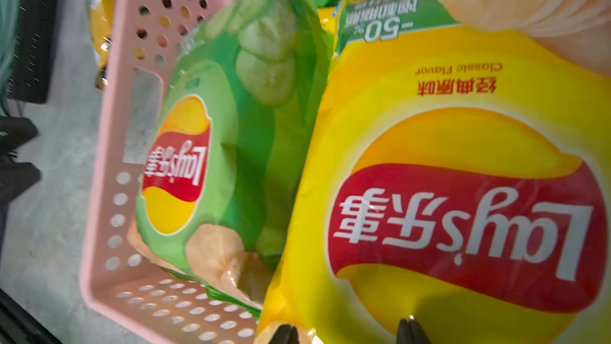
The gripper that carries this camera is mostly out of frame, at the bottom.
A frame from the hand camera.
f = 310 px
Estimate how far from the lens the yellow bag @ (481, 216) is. Looking through the camera, the yellow bag @ (481, 216) is about 10cm away.
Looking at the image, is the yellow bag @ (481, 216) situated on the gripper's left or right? Relative to the gripper, the yellow bag @ (481, 216) is on the right.
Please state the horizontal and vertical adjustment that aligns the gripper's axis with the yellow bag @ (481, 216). The alignment correction needed for the yellow bag @ (481, 216) in the gripper frame is 4cm to the right and 3cm up.
